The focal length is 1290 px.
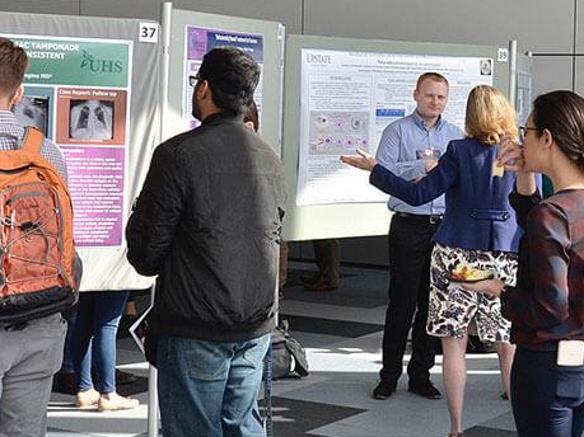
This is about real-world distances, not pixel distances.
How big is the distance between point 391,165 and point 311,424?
1438mm

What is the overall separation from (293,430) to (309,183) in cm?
196

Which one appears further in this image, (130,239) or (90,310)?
(90,310)

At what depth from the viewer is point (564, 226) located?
346 centimetres

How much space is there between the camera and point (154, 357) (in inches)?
146

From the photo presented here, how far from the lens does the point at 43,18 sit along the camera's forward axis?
5.33 m

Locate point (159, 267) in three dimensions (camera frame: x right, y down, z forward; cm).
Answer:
(-37, 14, 363)

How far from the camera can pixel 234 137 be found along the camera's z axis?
3644 mm

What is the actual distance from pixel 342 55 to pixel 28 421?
14.8 ft

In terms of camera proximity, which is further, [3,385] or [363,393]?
[363,393]

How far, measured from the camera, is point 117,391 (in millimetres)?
6824

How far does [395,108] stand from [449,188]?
2.52m

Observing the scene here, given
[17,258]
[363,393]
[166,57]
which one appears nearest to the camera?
[17,258]

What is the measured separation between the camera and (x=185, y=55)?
580 centimetres

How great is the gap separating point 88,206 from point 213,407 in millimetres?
2119

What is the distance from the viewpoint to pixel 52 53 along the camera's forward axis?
17.6 feet

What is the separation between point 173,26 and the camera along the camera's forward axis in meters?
5.76

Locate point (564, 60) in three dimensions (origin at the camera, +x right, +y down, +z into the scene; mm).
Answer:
(2371, -1380, 11216)

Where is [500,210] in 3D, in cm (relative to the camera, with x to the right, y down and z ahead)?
(89, -4, 548)

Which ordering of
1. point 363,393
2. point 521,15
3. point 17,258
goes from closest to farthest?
point 17,258
point 363,393
point 521,15

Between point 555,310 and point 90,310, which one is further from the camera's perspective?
point 90,310

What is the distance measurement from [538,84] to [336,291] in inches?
103

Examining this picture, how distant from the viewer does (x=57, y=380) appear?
265 inches
